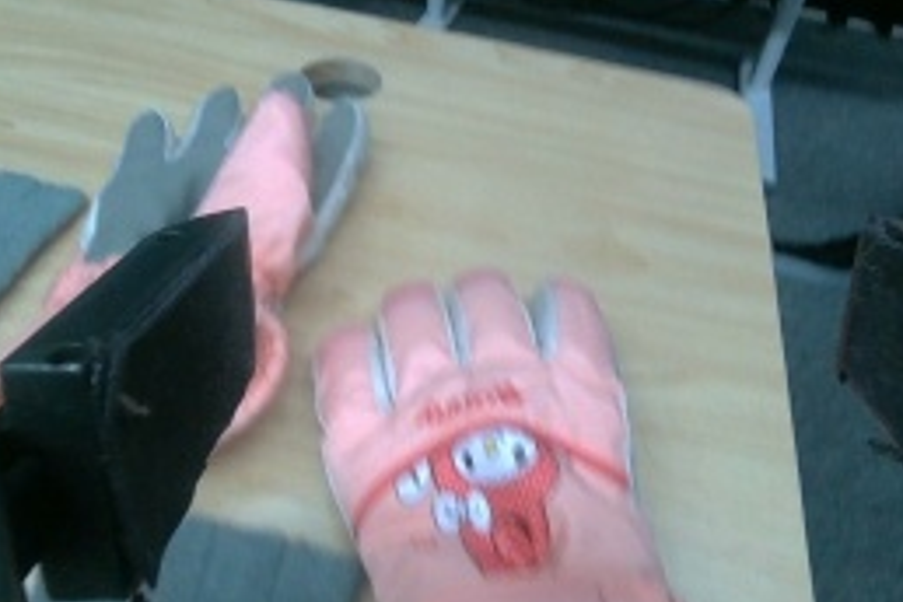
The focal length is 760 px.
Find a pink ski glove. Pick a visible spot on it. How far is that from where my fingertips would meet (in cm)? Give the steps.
Where the fingertips would meet: at (531, 264), depth ≈ 11.2 cm
Pink ski glove: at (470, 390), depth ≈ 23.7 cm
Ahead = object depth - fingertip depth = 23.7 - 11.2 = 12.5 cm
Right of the fingertips ≈ -0.9 cm
Down from the fingertips ≈ 4.7 cm
Distance = √(ahead² + right² + down²) = √(12.5² + (-0.9)² + 4.7²) = 13.4 cm
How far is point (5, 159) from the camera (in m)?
0.37
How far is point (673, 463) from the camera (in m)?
0.28
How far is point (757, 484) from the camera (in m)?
0.28
